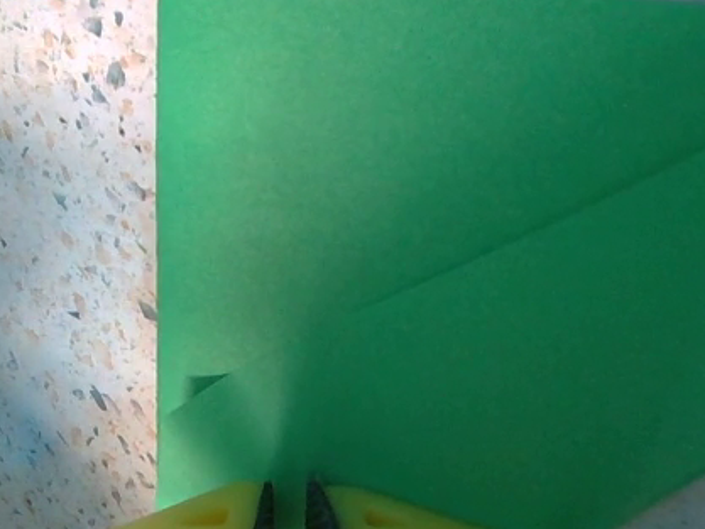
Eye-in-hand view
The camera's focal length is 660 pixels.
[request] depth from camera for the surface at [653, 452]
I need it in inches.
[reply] 2.5 in.
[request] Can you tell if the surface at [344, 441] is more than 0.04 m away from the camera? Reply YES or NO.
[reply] YES
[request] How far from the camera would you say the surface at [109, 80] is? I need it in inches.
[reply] Estimated at 3.5 in.
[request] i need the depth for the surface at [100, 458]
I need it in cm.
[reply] The surface at [100, 458] sits about 12.1 cm away.
